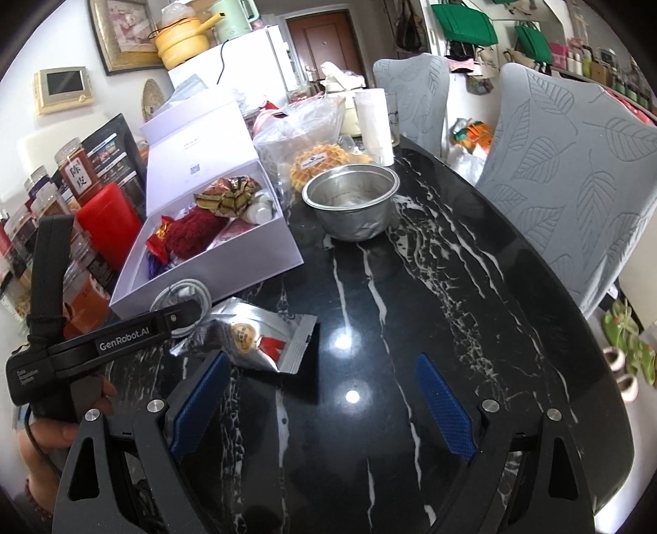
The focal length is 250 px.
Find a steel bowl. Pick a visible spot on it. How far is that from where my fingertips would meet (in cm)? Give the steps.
Where the fingertips would meet: pixel (325, 350), depth ≈ 12.9 cm
Steel bowl: pixel (352, 219), depth ≈ 22.5 cm
Ahead = object depth - fingertip depth = 22.5 - 12.9 = 9.6 cm
Right of the fingertips ≈ 2.6 cm
Down from the fingertips ≈ -9.2 cm
Total distance = √(ahead² + right² + down²) = √(9.6² + 2.6² + (-9.2)²) = 13.5 cm
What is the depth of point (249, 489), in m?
0.122
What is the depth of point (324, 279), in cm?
23.7
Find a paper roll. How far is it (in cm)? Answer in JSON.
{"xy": [370, 101], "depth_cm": 30.0}
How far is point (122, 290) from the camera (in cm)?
23.9
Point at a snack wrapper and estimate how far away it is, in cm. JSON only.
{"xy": [258, 340], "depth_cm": 15.7}
